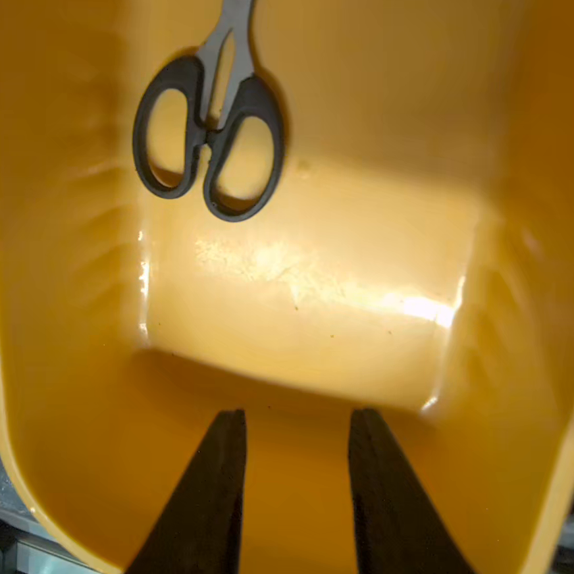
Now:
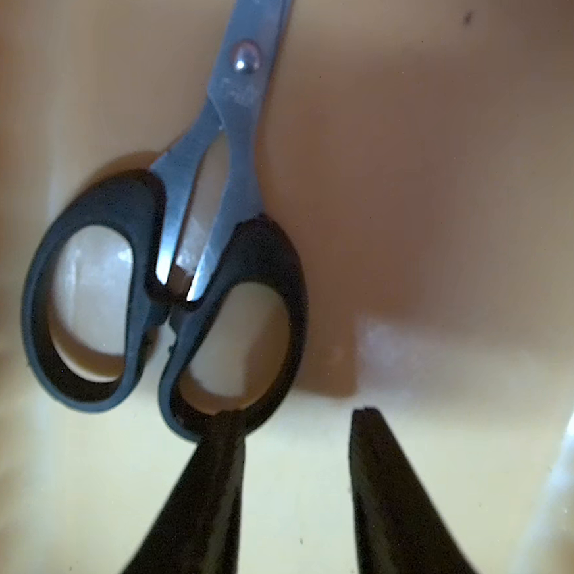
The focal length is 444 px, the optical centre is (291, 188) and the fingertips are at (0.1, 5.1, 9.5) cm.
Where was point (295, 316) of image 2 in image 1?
[276, 140]
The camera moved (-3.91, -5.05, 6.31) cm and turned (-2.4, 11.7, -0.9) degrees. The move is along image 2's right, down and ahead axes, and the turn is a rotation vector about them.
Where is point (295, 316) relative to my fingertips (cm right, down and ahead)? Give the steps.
Match in image 1: (276, 140)
Lens distortion: small
Corrected for the turn = (276, 140) rotated by (2.4, -11.7, 0.9) degrees = (184, 118)
Parallax in y = 118 - 316 = -198 px
Pixels from centre = 118 - 188 = -70 px
Depth = (focal length * move down - pixels from centre * move ahead) / parallax = (444 * (-5.05) - (-70) * 6.31) / (-198) = (-2242.2 - (-441.7)) / (-198) = -1800.5 / (-198) = 9.1 cm
Right of the camera = (x - centre x) * depth / focal length = (295 - 291) * 9.1 / 444 = 0.1 cm
Down from the camera = (y - centre y) * depth / focal length = (316 - 188) * 9.1 / 444 = 2.6 cm
From the fingertips = (right, down, depth) - fingertips = (0.1, 2.6, 9.1) - (0.1, 5.1, 9.5) = (0.0, -2.5, -0.4) cm
Between the fingers? no
